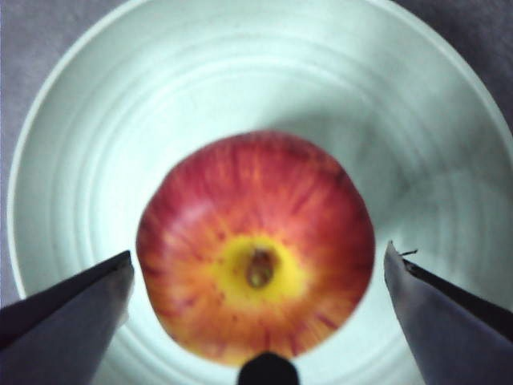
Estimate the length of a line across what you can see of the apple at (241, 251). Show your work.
Real size ≈ 6.3 cm
Edges: (143, 278), (369, 218)
Apparent size = √((369 − 143)² + (278 − 218)²) = 234 px
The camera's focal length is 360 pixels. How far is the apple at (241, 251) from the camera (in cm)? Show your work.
Depth = focal length × real size ÷ apparent size = 360 × 6.3 ÷ 234 = 9.7 cm
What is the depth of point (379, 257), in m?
0.15
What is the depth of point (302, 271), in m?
0.09
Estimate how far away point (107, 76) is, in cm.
14.5
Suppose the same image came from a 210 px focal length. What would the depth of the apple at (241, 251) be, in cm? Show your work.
Depth = focal length × real size ÷ apparent size = 210 × 6.3 ÷ 234 = 5.7 cm
